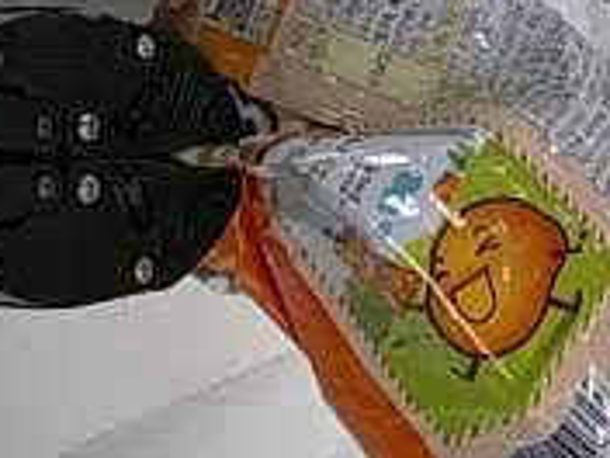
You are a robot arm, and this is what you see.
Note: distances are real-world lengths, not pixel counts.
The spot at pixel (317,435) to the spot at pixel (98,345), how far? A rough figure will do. ~14 centimeters.
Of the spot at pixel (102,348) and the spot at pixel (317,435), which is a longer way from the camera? The spot at pixel (317,435).
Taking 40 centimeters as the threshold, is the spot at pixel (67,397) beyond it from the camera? No.
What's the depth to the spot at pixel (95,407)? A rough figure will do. ~33 centimeters.
